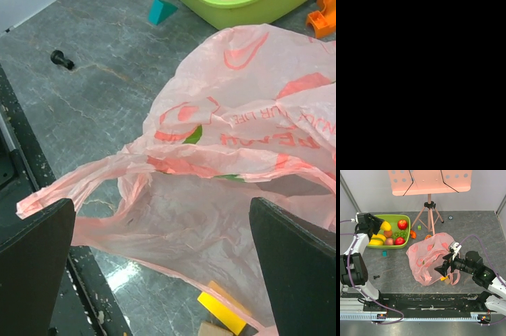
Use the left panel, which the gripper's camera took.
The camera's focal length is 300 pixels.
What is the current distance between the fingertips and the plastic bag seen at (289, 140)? 127 mm
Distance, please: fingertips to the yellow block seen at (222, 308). 198 mm
